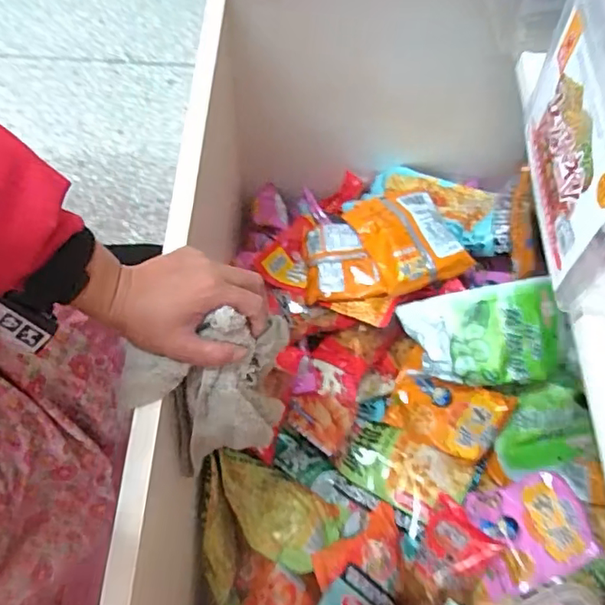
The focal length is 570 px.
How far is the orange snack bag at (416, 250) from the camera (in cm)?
79.1
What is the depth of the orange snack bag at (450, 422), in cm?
77.8
